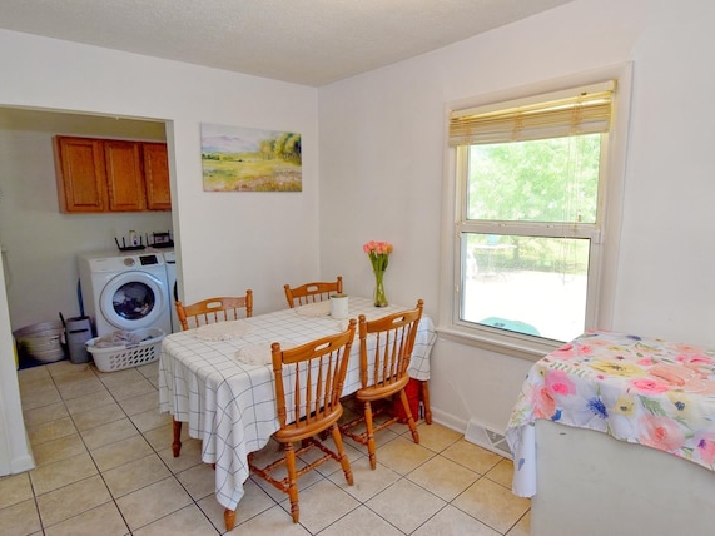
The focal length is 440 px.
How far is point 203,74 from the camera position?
2945 mm

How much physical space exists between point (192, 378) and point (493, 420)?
1.69 m

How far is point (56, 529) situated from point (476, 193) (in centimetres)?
266

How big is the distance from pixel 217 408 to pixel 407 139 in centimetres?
197

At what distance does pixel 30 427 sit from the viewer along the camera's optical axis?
284 cm

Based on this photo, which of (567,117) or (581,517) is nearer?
(581,517)

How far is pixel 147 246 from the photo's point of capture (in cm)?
457

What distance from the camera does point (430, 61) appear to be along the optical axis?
265cm

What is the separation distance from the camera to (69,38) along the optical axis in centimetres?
241

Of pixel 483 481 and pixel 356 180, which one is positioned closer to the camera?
pixel 483 481

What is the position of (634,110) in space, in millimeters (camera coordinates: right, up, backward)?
(1196, 679, -1865)

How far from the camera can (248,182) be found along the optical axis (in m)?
3.23

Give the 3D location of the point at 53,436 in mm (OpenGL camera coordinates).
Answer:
(-1892, -1047, -2742)

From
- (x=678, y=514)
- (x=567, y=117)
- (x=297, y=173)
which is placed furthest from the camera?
(x=297, y=173)

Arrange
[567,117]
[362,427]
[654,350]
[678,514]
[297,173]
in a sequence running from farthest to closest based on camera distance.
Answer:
[297,173] > [362,427] > [567,117] > [654,350] > [678,514]

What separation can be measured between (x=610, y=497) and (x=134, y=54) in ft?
10.7

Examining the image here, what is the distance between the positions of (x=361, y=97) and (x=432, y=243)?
122cm

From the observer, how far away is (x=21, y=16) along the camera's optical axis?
2.13 metres

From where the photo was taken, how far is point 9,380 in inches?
93.7

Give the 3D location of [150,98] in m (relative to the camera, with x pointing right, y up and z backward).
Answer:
(-1.30, 1.07, -2.76)

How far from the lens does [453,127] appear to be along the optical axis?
252 cm

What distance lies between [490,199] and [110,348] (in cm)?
327

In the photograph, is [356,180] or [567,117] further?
[356,180]
